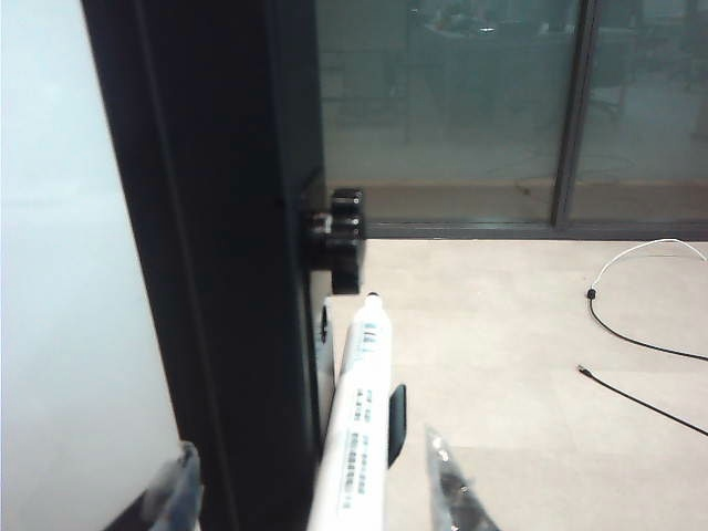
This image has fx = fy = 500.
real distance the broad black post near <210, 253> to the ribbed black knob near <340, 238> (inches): 0.9
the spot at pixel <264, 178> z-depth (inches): 3.2
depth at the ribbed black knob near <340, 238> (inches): 3.8
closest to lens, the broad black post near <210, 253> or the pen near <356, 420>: broad black post
